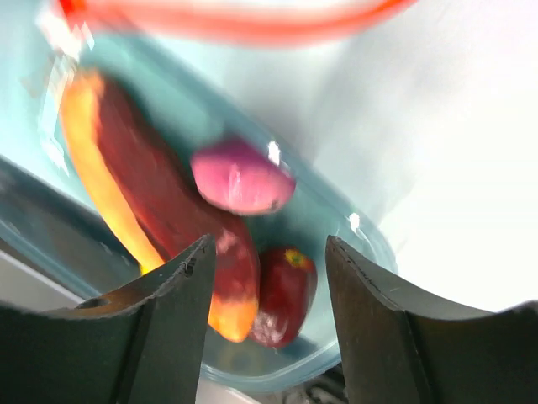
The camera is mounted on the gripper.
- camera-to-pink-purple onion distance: 21.5 cm
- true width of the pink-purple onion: 6.8 cm
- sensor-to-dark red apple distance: 26.8 cm
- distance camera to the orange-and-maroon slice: 26.8 cm
